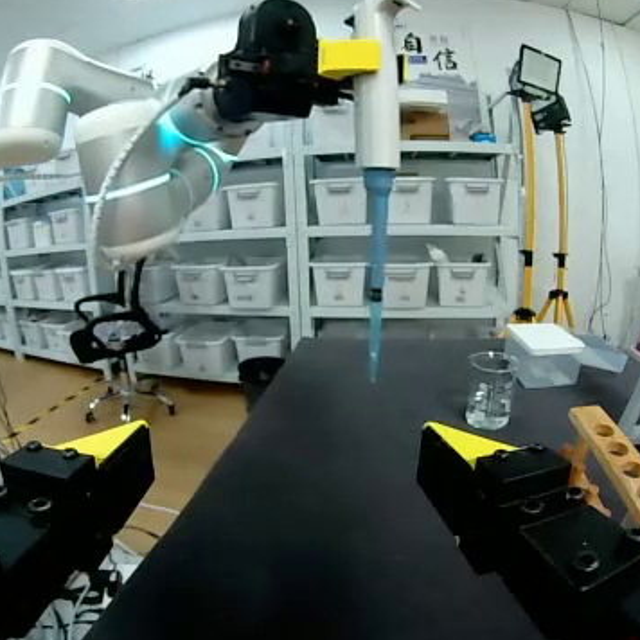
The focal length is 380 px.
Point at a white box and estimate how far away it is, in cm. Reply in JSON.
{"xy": [254, 202], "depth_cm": 194.2}
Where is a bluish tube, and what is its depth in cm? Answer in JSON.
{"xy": [378, 180], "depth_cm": 23.2}
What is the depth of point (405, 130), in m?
1.875
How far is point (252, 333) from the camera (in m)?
2.185
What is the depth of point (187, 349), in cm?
216.2
